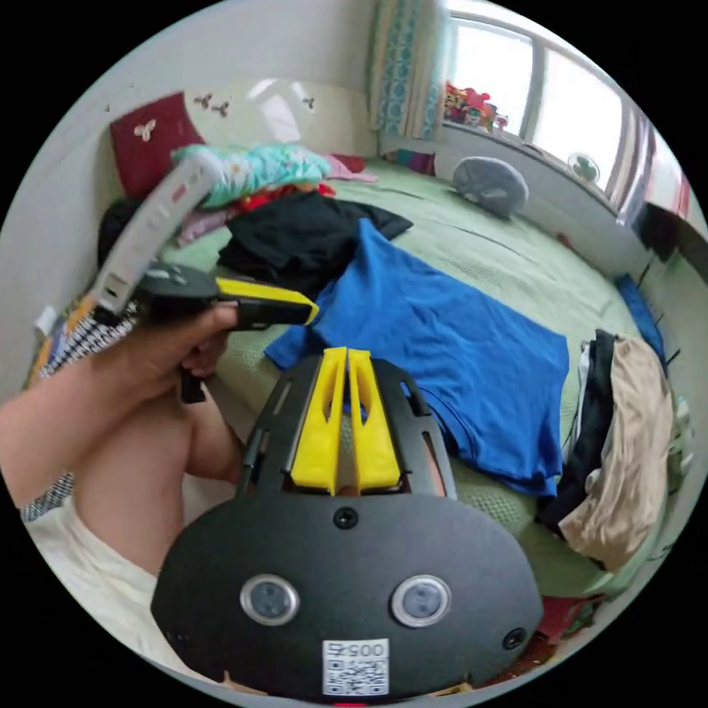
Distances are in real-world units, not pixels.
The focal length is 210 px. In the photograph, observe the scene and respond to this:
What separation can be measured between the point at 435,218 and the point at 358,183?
21.10 inches

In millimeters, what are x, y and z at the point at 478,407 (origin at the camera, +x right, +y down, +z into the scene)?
(173, 74, 256)

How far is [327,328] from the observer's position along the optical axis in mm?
308

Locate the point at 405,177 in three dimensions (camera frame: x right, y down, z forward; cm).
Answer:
(33.9, -115.5, 107.9)

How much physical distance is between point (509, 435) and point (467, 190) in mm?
1355

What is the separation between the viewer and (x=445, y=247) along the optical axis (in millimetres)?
509

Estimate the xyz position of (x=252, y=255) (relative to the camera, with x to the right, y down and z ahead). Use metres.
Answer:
(-0.207, -0.201, 0.376)

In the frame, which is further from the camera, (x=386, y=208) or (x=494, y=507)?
(x=386, y=208)

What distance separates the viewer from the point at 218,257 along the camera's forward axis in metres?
0.466

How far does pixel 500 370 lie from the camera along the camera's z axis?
0.296 m

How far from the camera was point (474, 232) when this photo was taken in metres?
0.621

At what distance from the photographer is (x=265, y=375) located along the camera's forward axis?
1.055 ft

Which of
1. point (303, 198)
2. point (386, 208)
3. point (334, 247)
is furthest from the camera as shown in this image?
point (386, 208)

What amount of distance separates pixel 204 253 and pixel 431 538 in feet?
2.324

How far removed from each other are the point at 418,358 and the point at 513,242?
825mm

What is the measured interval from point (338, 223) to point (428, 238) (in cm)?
25.9

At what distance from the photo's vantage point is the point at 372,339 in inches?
12.69

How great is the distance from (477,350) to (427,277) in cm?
17.3

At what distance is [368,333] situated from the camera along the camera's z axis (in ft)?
1.078

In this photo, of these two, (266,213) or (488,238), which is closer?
(266,213)

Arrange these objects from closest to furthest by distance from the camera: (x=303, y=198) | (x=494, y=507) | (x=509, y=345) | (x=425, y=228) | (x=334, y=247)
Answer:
(x=494, y=507)
(x=509, y=345)
(x=334, y=247)
(x=303, y=198)
(x=425, y=228)

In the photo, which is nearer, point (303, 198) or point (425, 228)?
point (303, 198)

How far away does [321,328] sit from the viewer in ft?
0.992
